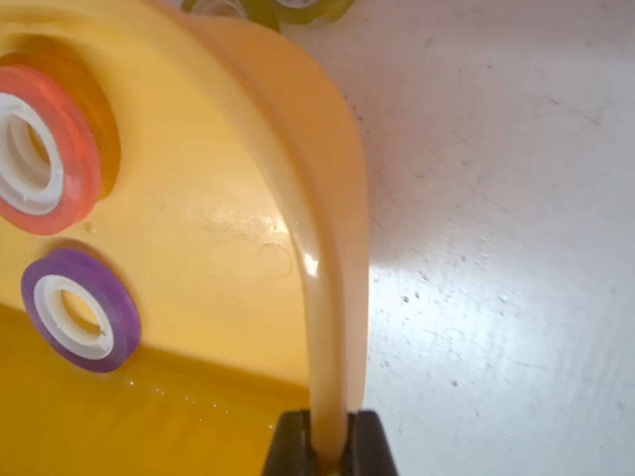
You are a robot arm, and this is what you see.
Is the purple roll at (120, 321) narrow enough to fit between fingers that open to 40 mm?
No
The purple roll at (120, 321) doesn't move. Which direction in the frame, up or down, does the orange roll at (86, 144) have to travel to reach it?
down
